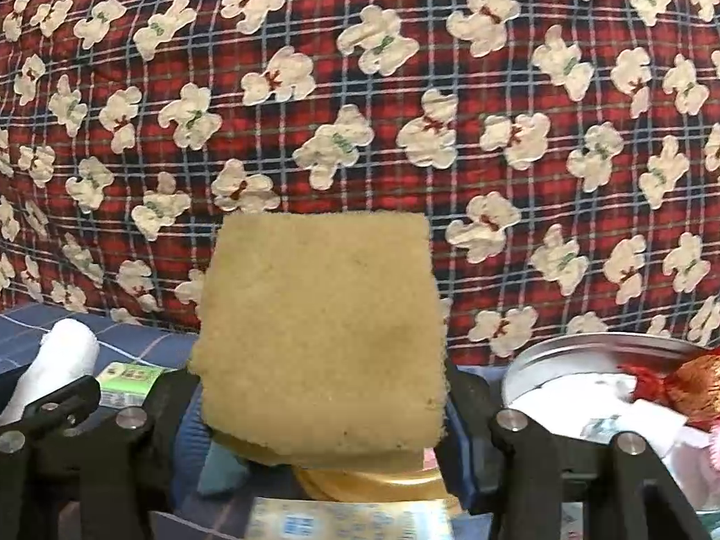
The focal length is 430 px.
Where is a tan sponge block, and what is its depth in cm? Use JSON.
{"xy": [319, 350], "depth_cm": 9.0}
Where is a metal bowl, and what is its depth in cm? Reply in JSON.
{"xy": [592, 356], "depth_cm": 34.2}
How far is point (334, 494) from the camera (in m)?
0.19
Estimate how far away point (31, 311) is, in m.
0.51
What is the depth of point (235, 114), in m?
0.42
